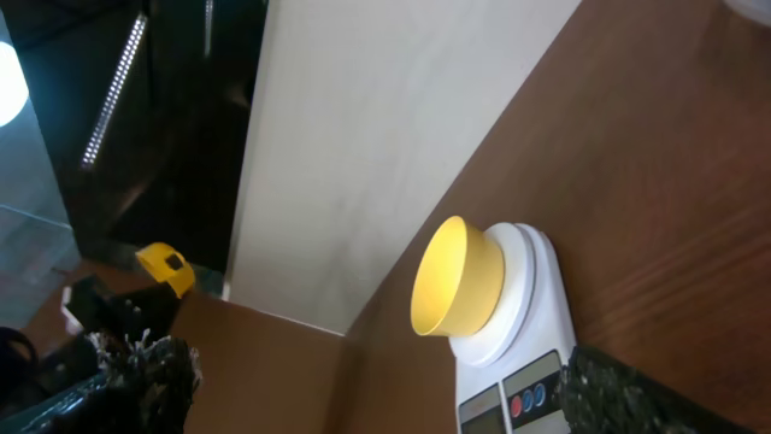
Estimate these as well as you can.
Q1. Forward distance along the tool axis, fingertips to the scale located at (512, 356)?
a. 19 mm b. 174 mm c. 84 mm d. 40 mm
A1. b

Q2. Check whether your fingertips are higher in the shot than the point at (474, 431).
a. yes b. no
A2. a

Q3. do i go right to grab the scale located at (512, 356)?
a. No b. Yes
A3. b

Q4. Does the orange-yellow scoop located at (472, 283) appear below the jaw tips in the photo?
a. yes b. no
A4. b

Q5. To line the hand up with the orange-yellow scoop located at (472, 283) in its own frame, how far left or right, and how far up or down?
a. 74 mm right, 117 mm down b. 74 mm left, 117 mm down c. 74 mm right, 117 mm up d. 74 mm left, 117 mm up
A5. a

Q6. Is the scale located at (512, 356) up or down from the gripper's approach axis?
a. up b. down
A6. b

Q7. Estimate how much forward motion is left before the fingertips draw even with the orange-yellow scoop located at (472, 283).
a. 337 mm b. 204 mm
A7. b

